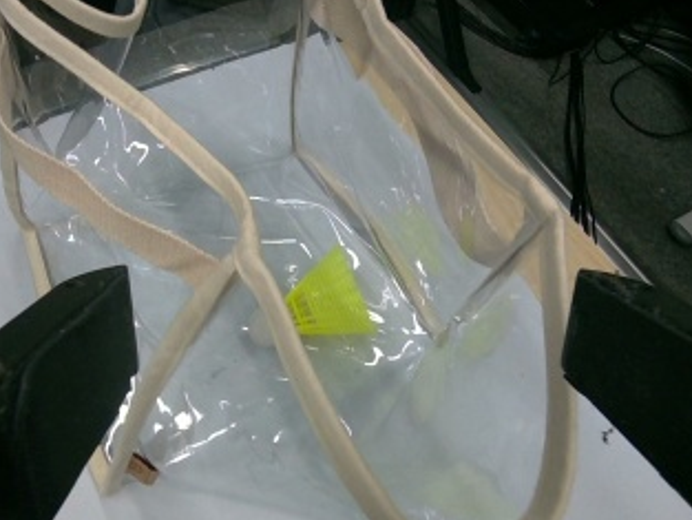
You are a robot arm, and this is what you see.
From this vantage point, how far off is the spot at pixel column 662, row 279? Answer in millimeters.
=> ~1187 millimeters
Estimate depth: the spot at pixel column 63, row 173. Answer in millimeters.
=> ~192 millimeters
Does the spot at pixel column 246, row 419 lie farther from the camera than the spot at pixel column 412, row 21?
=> No
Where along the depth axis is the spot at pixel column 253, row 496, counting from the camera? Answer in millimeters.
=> ~288 millimeters
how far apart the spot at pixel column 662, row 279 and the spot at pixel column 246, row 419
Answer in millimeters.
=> ~1195 millimeters
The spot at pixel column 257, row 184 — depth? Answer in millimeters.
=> ~389 millimeters
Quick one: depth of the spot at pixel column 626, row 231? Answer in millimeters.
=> ~1239 millimeters
